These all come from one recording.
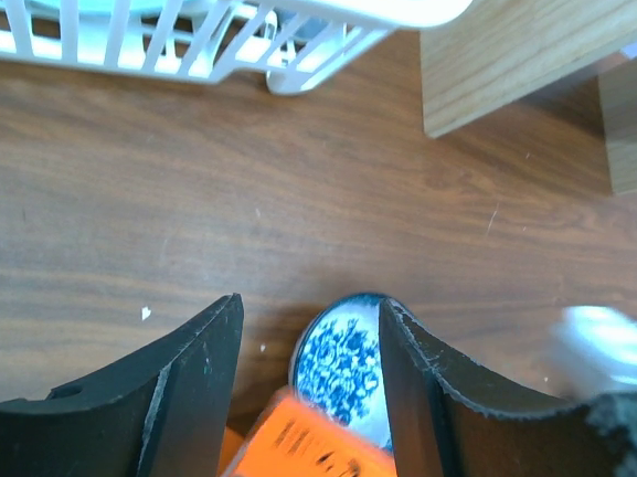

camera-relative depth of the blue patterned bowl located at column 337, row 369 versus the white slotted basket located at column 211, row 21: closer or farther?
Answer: farther
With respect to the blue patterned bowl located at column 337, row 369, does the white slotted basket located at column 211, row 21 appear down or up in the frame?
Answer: up
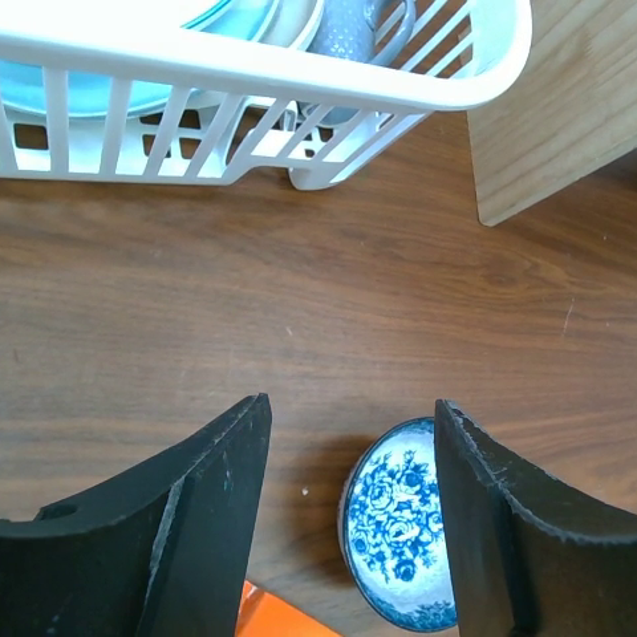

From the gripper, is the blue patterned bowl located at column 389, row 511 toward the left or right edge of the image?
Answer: right
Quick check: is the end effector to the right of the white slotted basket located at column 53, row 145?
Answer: Yes
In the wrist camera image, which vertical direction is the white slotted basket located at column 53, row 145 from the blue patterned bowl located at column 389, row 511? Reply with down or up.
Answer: up
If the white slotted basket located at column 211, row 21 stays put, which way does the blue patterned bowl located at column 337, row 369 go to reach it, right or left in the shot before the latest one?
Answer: left
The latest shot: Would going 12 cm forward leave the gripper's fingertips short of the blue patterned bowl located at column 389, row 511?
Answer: No
